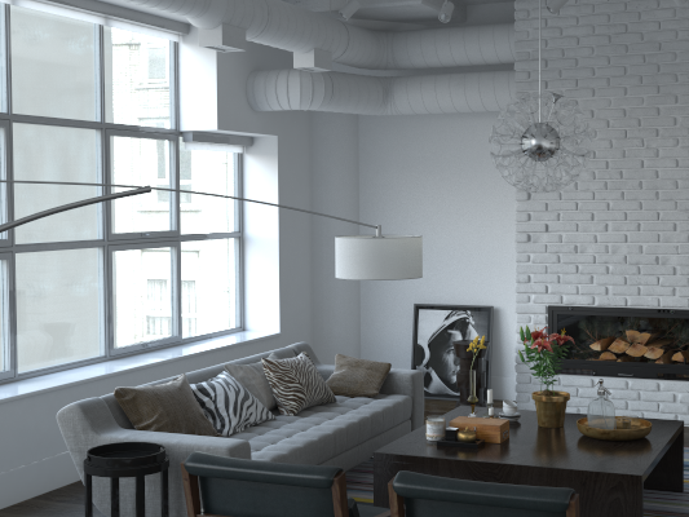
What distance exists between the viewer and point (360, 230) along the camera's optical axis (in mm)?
9816

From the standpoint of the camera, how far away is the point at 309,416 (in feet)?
21.8

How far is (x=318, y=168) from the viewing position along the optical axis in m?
9.64

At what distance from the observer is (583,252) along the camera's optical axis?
8.45 m

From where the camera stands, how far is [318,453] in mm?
6030

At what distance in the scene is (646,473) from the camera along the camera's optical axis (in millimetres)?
5251

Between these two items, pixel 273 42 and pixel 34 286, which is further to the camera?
pixel 34 286

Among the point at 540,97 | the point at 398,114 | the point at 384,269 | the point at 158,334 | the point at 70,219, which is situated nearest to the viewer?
the point at 384,269

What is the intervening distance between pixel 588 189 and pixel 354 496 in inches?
128

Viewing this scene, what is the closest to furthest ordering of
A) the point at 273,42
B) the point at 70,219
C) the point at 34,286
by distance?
1. the point at 273,42
2. the point at 34,286
3. the point at 70,219

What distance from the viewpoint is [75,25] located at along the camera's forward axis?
26069 millimetres

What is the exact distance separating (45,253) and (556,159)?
20.3 metres

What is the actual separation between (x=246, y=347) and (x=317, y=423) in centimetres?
232

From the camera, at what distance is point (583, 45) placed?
27.5 ft

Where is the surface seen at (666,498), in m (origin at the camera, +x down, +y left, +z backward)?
(1.30, -1.75, -6.23)

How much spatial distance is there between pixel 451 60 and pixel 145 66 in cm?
3399

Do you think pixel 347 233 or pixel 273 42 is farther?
pixel 347 233

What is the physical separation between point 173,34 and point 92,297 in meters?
18.7

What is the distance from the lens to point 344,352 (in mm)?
9749

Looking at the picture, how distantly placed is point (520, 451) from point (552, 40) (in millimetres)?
3869

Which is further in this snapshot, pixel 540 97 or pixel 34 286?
pixel 34 286

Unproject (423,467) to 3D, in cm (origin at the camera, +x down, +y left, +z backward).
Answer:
(101, -38, -556)

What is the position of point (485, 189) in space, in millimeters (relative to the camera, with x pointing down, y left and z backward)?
(-565, -1151, -9342)
